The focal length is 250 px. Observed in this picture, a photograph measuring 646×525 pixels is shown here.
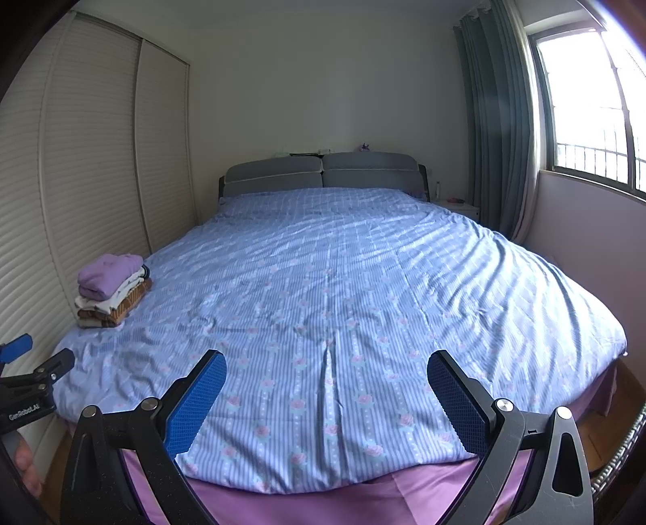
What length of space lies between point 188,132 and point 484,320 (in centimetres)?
287.5

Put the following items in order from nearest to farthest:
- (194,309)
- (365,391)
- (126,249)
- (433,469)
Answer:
1. (433,469)
2. (365,391)
3. (194,309)
4. (126,249)

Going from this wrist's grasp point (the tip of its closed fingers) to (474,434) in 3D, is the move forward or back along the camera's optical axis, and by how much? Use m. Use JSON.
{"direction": "back", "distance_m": 0.068}

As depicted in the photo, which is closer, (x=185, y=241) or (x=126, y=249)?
(x=185, y=241)

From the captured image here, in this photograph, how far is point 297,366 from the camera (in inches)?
16.20

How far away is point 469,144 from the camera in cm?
201.4

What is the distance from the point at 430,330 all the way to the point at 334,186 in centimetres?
177.6

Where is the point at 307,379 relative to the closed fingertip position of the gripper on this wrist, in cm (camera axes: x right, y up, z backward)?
(-3.3, -13.1, -26.1)

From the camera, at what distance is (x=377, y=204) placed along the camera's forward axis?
5.184ft

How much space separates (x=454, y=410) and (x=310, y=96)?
2.631 metres

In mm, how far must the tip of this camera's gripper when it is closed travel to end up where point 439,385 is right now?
61

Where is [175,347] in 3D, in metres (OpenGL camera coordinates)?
(-0.315, -0.143, -0.436)

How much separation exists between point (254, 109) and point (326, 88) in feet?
2.429

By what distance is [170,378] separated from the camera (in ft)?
1.193

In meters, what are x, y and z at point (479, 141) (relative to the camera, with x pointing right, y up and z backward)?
(1.461, 1.300, -1.787)

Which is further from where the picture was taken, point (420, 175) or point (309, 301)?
point (420, 175)

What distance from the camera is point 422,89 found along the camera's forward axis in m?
1.890

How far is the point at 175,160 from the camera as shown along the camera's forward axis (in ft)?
6.123

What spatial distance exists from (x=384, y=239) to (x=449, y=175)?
198.5 centimetres

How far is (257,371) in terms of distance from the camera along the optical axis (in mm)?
401

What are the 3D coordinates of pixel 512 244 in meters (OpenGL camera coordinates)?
(0.789, 0.141, -0.838)

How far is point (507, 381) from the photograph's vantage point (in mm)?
319

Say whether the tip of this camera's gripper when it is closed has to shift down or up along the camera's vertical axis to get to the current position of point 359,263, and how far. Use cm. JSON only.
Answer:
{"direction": "up", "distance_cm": 8.0}

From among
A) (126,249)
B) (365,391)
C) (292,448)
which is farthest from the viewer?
(126,249)

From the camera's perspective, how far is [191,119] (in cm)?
195.7

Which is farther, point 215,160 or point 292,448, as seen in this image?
point 215,160

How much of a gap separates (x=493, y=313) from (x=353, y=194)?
56.01 inches
